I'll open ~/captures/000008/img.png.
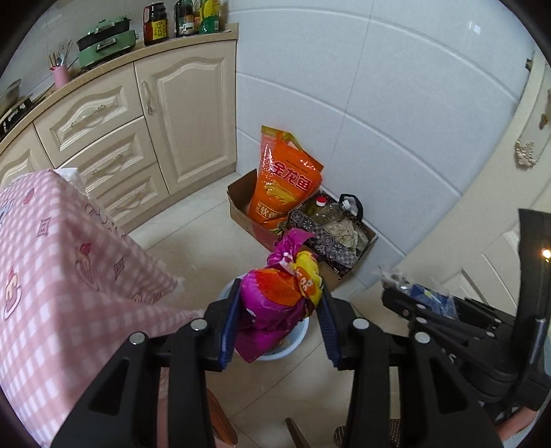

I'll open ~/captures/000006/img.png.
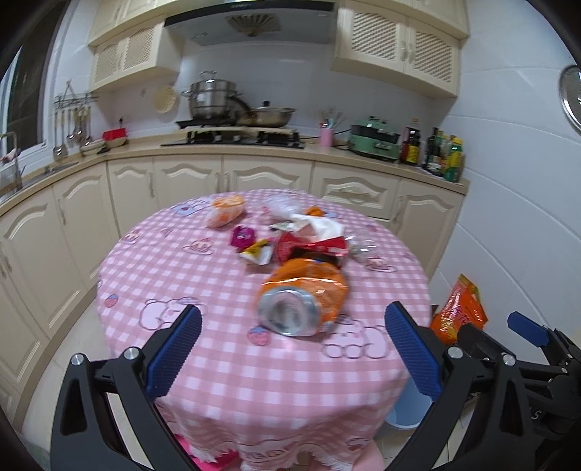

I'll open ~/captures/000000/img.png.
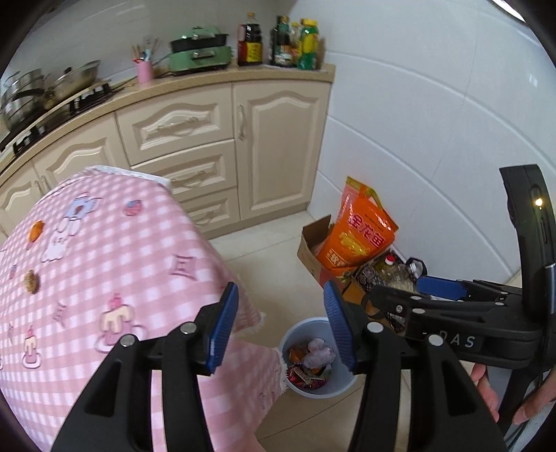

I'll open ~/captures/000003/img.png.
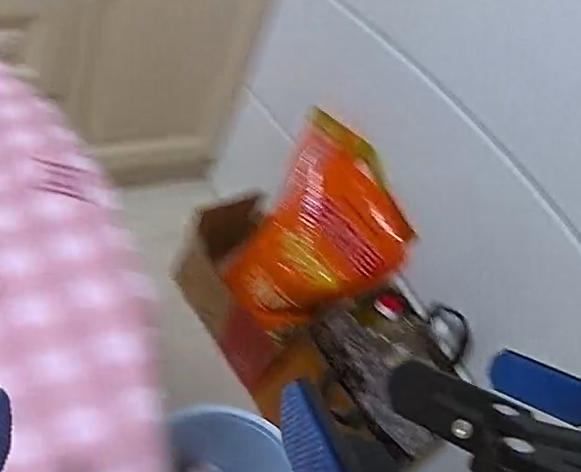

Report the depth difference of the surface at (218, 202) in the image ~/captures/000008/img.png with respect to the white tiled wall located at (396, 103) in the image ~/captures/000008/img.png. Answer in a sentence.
Depth-wise, the surface at (218, 202) in the image ~/captures/000008/img.png exceeds the white tiled wall located at (396, 103) in the image ~/captures/000008/img.png by 67.4 centimeters.
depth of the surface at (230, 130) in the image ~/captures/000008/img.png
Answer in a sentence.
Relative to the camera, the surface at (230, 130) in the image ~/captures/000008/img.png sits at a depth of 93.9 centimeters.
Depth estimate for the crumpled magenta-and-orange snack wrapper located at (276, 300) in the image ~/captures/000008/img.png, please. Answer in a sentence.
The distance between the lens and the crumpled magenta-and-orange snack wrapper located at (276, 300) in the image ~/captures/000008/img.png is 9.7 centimeters.
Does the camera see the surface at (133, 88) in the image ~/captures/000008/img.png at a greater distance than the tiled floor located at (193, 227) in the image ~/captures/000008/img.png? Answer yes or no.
No.
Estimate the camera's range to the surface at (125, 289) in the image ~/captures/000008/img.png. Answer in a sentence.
In camera coordinates, the surface at (125, 289) in the image ~/captures/000008/img.png has a depth of 24.1 centimeters.
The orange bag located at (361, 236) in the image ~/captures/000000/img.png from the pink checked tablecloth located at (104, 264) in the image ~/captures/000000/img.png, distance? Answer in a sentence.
The distance of the orange bag located at (361, 236) in the image ~/captures/000000/img.png from the pink checked tablecloth located at (104, 264) in the image ~/captures/000000/img.png is about 79.5 centimeters.
